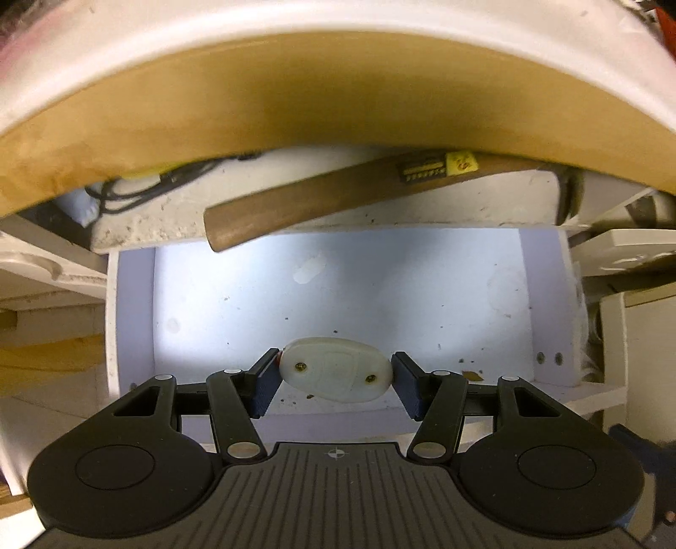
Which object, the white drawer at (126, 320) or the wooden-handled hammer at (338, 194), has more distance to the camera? the white drawer
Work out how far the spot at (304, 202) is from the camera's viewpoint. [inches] 8in
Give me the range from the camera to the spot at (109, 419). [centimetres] 6cm
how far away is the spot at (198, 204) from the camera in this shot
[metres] 0.21m
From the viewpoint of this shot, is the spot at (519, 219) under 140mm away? no
